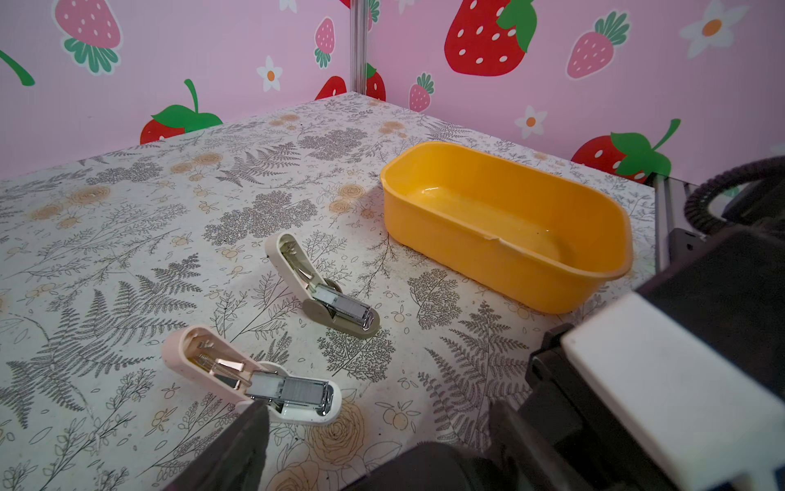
Operator: Does the distance from the fingertips to the beige stapler located at x=323, y=289, in a straight line, come to more than 8.4 cm?
Robot: Yes
Operator: The yellow tray located at x=501, y=263 stays where it is. Does the pink stapler located at x=254, y=373 need to be moved left or right to reach it?
Robot: Right
Operator: Tell me if the beige stapler located at x=323, y=289 is up or down from the pink stapler located at x=254, y=373 in this photo.
Robot: Up
Operator: Picture-wise, does getting the pink stapler located at x=254, y=373 to the yellow tray located at x=501, y=263 require moving it down or up?
Robot: Up
